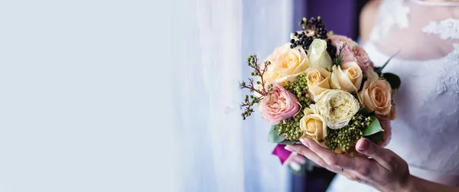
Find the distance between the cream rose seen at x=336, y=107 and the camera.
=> 81.4 cm
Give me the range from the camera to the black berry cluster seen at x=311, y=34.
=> 91.6 cm
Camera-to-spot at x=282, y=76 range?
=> 83.9 cm
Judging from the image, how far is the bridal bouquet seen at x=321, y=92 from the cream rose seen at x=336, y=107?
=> 2.8 cm
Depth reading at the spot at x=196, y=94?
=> 94.4 cm
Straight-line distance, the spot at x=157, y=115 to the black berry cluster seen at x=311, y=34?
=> 26.1 cm
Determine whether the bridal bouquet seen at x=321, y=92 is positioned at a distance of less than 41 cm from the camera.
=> No
